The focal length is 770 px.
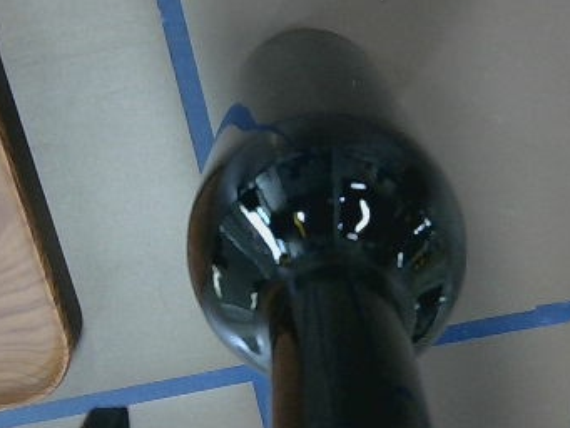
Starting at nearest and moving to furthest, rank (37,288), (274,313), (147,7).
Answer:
(274,313) < (147,7) < (37,288)

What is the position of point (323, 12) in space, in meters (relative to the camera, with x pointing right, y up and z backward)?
(0.016, 0.085, -0.319)

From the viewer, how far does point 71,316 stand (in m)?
0.377

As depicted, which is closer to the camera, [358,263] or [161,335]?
[358,263]

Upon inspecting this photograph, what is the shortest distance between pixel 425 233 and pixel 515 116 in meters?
0.173

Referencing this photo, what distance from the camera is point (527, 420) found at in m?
0.402

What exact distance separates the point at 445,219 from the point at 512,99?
162 mm

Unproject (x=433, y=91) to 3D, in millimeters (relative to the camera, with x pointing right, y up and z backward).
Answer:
(65, 53, -333)

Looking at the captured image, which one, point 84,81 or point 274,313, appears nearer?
point 274,313

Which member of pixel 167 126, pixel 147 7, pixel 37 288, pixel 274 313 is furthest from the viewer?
pixel 37 288

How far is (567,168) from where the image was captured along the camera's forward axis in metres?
0.347

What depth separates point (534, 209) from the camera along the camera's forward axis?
355mm

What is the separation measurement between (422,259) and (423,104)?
163 mm

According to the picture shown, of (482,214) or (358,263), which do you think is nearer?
(358,263)

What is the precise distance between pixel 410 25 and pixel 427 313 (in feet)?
0.549

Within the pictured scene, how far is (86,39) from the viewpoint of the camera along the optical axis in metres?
0.323

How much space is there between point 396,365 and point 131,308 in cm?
25.0

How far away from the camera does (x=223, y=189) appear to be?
0.192 meters

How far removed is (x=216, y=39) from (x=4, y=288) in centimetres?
15.6

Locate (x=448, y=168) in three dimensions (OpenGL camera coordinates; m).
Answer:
(0.074, 0.021, -0.347)

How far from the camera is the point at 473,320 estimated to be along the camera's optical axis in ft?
1.241

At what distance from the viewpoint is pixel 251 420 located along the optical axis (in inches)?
15.78

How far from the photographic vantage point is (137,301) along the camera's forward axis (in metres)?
0.373
